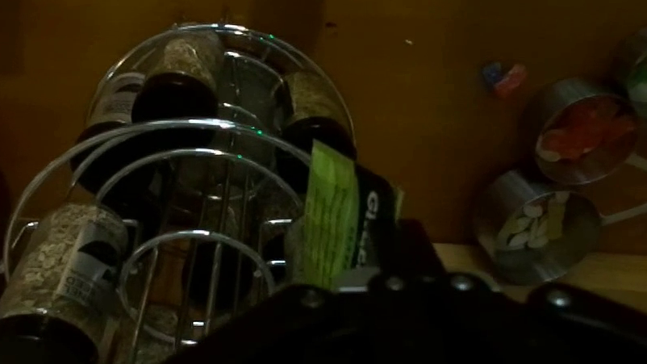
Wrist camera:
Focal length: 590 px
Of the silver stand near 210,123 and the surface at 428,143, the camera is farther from the surface at 428,143.
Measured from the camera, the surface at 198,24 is 36.2 cm away.
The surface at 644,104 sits 43.2 cm from the camera.
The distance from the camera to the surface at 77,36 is 38.4 cm.
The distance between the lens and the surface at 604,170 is 45.9 cm.
